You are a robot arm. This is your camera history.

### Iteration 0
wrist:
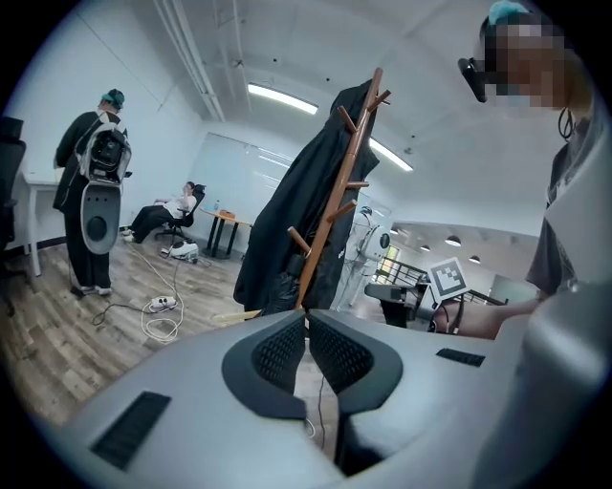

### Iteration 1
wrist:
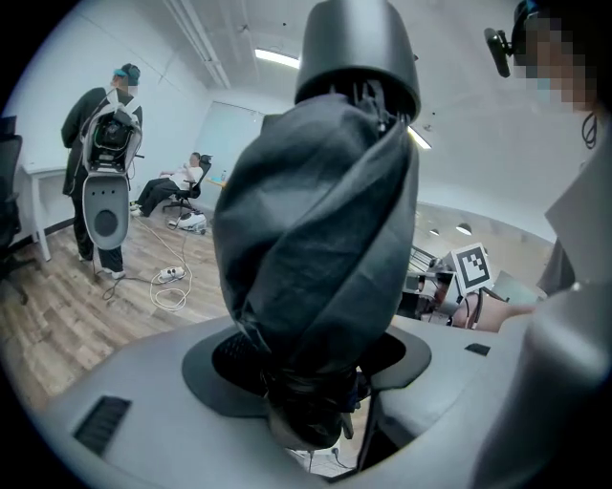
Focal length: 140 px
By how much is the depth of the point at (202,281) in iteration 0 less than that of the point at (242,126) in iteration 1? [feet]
3.0 ft

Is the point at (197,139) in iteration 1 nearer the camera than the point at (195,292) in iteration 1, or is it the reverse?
the point at (195,292) in iteration 1

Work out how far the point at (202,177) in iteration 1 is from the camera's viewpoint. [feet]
7.1 ft

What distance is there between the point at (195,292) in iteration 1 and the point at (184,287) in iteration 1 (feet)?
0.4 ft

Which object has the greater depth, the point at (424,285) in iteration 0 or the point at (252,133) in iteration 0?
the point at (252,133) in iteration 0

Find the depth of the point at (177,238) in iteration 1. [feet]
4.9 ft

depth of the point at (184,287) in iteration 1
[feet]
3.2 ft

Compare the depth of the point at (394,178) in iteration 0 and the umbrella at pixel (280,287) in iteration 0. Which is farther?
the point at (394,178) in iteration 0

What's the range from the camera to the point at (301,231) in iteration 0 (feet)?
1.4 ft

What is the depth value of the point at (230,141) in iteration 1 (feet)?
8.1 ft

